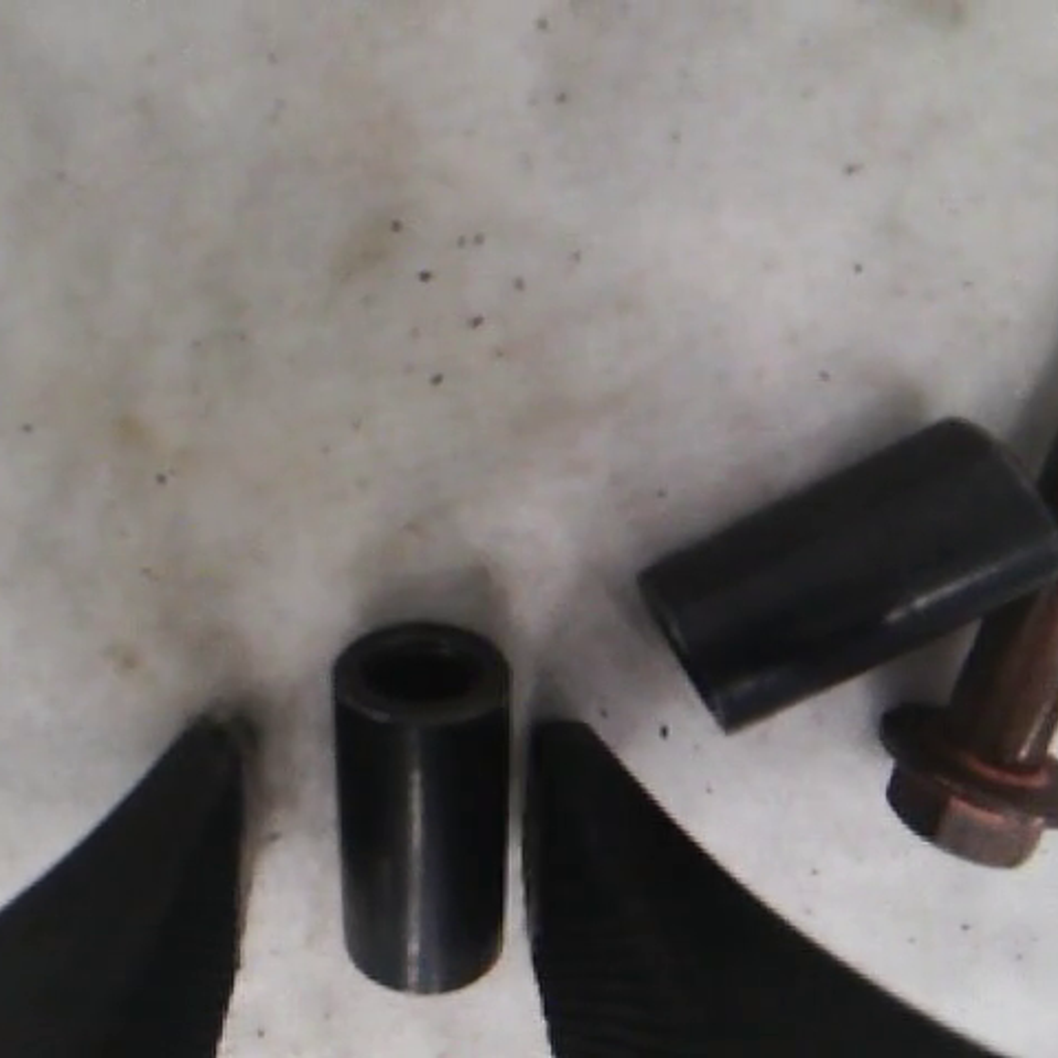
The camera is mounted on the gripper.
What's the distance from my viewpoint to the rusty bolt at 990,752, in centimetres? -> 11.2 cm.
The black sleeve at 422,805 width, in centimetres? -> 1.7 cm.
In this picture, how far from the camera is the black sleeve at 422,805, in centimetres? -> 10.3 cm.
What's your best estimate of how long the black sleeve at 422,805 is, in centimetres? -> 3.8 cm.
